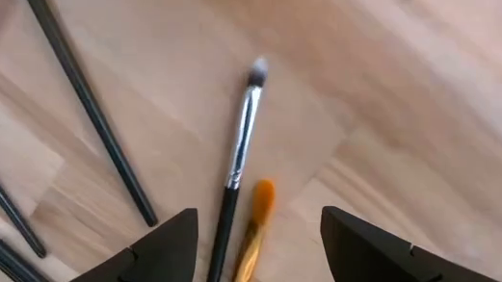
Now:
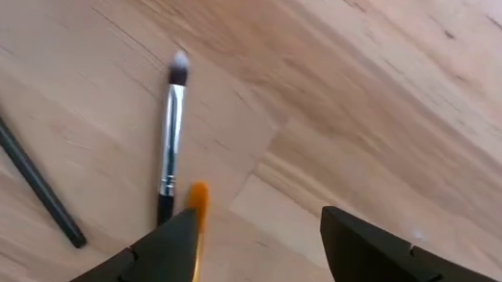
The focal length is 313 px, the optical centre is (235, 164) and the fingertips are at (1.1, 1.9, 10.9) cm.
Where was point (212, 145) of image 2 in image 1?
[281, 146]
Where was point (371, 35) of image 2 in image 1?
[447, 55]
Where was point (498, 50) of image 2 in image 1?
out of view
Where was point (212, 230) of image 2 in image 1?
[274, 225]
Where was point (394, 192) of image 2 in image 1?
[450, 208]
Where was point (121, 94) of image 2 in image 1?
[203, 92]
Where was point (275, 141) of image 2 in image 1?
[340, 149]
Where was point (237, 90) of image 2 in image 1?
[309, 98]
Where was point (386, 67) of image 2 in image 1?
[458, 87]
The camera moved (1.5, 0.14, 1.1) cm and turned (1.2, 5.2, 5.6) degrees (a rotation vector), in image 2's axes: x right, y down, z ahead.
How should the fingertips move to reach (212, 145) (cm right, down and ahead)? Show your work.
In image 1: (281, 146)
Lens distortion: small
Without the rotation = (281, 146) rotated by (-1.2, -5.2, -5.6) degrees = (251, 150)
Disparity in x = 251 − 212 = 39 px
Pixels from centre = 251 − 235 = 16 px
Depth = (focal length × move right − pixels from centre × move ahead) / disparity = (313 × 1.5 − 16 × 1.1) / 39 = (469.5 − 17.6) / 39 = 451.9 / 39 = 11.6 cm
Right of the camera = (x − centre x) × depth / focal length = (212 − 235) × 11.6 / 313 = -0.9 cm
Down from the camera = (y − centre y) × depth / focal length = (145 − 164) × 11.6 / 313 = -0.7 cm
From the fingertips = (right, down, depth) − fingertips = (-0.9, -0.7, 11.6) − (1.1, 1.9, 10.9) = (-2.0, -2.6, 0.7) cm
Between the fingers? no
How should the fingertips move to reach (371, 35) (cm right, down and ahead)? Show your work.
In image 1: (447, 55)
Lens distortion: small
Without the rotation = (447, 55) rotated by (-1.2, -5.2, -5.6) degrees = (396, 50)
Disparity in x = 396 − 371 = 25 px
Pixels from centre = 396 − 235 = 161 px
Depth = (focal length × move right − pixels from centre × move ahead) / disparity = (313 × 1.5 − 161 × 1.1) / 25 = (469.5 − 177.1) / 25 = 292.4 / 25 = 11.7 cm
Right of the camera = (x − centre x) × depth / focal length = (371 − 235) × 11.7 / 313 = 5.1 cm
Down from the camera = (y − centre y) × depth / focal length = (35 − 164) × 11.7 / 313 = -4.8 cm
From the fingertips = (right, down, depth) − fingertips = (5.1, -4.8, 11.7) − (1.1, 1.9, 10.9) = (4.0, -6.7, 0.8) cm
Between the fingers? no
